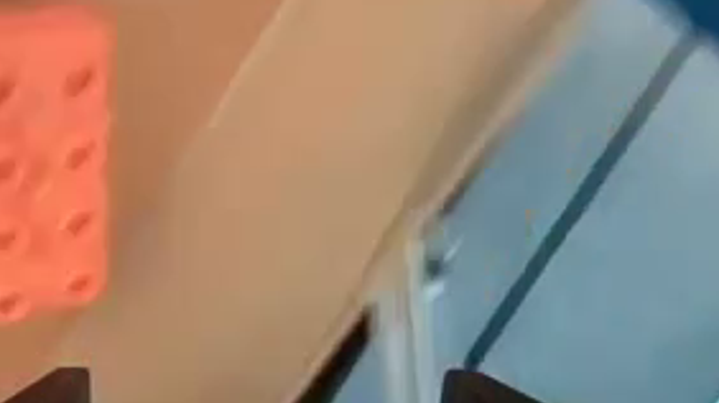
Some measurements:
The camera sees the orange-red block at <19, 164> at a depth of 0.16 meters.
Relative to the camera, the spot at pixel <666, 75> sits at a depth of 1.97 meters.
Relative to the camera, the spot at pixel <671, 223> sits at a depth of 2.29 meters.
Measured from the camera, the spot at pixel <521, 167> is 1.86 meters away.
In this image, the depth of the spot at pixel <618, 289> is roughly 2.31 meters.
